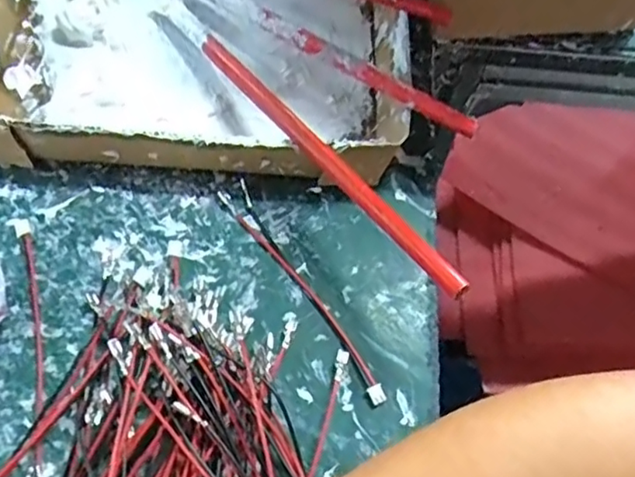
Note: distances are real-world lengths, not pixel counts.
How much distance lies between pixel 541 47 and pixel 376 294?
20.7 cm

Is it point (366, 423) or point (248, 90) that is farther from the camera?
point (248, 90)

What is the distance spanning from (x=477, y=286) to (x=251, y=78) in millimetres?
615

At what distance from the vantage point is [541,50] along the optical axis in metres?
0.395

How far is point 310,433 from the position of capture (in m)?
0.280

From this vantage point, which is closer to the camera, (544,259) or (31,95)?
(31,95)

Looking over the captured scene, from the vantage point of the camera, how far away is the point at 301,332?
300 millimetres

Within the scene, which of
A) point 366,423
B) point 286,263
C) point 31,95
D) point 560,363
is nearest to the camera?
point 366,423

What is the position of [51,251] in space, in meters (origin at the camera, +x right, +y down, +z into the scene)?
(-0.135, 0.007, 0.310)

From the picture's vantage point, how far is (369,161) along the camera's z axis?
1.064 feet

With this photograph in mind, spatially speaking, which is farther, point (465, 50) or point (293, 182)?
point (465, 50)

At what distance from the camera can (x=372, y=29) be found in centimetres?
39.0

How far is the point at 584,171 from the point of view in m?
0.868

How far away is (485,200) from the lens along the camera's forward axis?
2.876 ft

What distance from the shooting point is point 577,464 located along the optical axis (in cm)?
17.8

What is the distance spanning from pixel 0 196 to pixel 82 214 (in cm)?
4.5

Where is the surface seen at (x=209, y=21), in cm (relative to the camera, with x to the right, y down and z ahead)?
(-6.8, -13.7, 38.5)

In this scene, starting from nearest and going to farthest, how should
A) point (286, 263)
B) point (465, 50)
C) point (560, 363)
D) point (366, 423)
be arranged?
point (366, 423) < point (286, 263) < point (465, 50) < point (560, 363)

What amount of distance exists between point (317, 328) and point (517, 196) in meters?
0.640

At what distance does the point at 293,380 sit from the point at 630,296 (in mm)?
654

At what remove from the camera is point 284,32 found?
34.8cm

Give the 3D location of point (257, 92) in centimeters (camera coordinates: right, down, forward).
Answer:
(-3.2, -7.7, 32.1)

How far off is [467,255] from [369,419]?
62.0 centimetres
